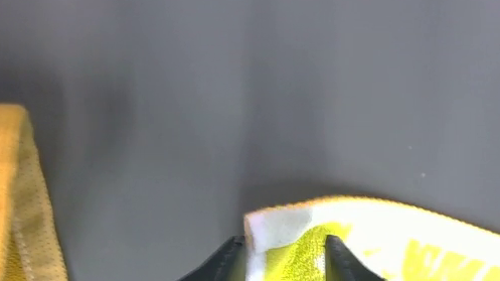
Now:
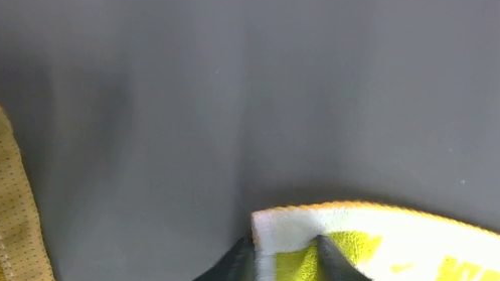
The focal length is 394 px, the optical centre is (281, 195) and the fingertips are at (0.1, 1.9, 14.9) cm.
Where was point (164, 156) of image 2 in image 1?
[163, 156]
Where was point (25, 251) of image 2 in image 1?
[40, 239]
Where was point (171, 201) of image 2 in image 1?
[170, 196]
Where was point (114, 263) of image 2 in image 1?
[117, 250]
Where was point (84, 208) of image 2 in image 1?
[91, 202]
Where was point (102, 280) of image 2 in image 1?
[107, 266]
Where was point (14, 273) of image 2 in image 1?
[30, 259]
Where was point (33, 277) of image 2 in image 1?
[47, 263]
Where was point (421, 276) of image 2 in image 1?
[389, 259]
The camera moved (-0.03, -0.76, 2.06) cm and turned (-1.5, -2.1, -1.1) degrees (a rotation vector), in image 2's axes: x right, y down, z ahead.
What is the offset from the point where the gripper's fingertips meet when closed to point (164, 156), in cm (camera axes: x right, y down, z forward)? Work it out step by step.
In image 1: (163, 156)
Lens distortion: small
With the camera's turn undone = (163, 156) rotated by (1.5, 2.1, 1.1) degrees = (179, 144)
Disparity in x = 179 − 164 = 15 px
Pixels from centre = 179 − 281 = -102 px
Depth = (focal length × move right − pixels from centre × move ahead) ÷ disparity = (394 × (-0.03) − (-102) × 2.06) ÷ 15 = (-11.82 − (-210.12)) ÷ 15 = 198.3 ÷ 15 = 13.2 cm
Right of the camera = (x − centre x) × depth ÷ focal length = (164 − 281) × 13.2 ÷ 394 = -3.9 cm
Down from the camera = (y − centre y) × depth ÷ focal length = (156 − 195) × 13.2 ÷ 394 = -1.3 cm
Offset = (right, down, depth) − fingertips = (-3.9, -1.3, 13.2) − (0.1, 1.9, 14.9) = (-4.0, -3.2, -1.7) cm
If I closed now, would that point be between the fingertips? no
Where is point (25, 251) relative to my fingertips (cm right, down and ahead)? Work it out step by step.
In image 1: (40, 239)
Lens distortion: small
With the camera's turn undone = (40, 239) rotated by (1.5, 2.1, 1.1) degrees = (59, 223)
Disparity in x = 59 − 25 = 34 px
Pixels from centre = 59 − 281 = -222 px
Depth = (focal length × move right − pixels from centre × move ahead) ÷ disparity = (394 × (-0.03) − (-222) × 2.06) ÷ 34 = (-11.82 − (-457.32)) ÷ 34 = 445.5 ÷ 34 = 13.1 cm
Right of the camera = (x − centre x) × depth ÷ focal length = (25 − 281) × 13.1 ÷ 394 = -8.5 cm
Down from the camera = (y − centre y) × depth ÷ focal length = (251 − 195) × 13.1 ÷ 394 = 1.9 cm
Offset = (right, down, depth) − fingertips = (-8.5, 1.9, 13.1) − (0.1, 1.9, 14.9) = (-8.6, 0.0, -1.8) cm
If I closed now, would that point be between the fingertips? no
